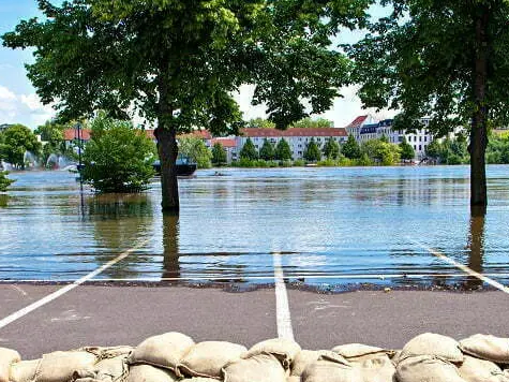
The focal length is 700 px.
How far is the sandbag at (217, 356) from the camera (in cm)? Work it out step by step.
Endpoints: (182, 371), (246, 348)
Real span: about 38.9 cm
Span in the image = sqrt((246 - 182)^2 + (371 - 348)^2) = 68 px
Depth = focal length * real span / span in the image = 700 * 38.9 / 68 = 400.4 cm
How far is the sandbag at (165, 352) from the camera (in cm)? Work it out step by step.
Endpoints: (129, 363), (194, 343)
Real span: about 39.2 cm
Span in the image = sqrt((194 - 129)^2 + (363 - 343)^2) = 68 px
Depth = focal length * real span / span in the image = 700 * 39.2 / 68 = 403.5 cm
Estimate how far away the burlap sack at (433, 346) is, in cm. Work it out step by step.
Endpoints: (396, 354), (463, 356)
Real span: about 39.2 cm
Span in the image = sqrt((463 - 396)^2 + (356 - 354)^2) = 67 px
Depth = focal length * real span / span in the image = 700 * 39.2 / 67 = 409.6 cm
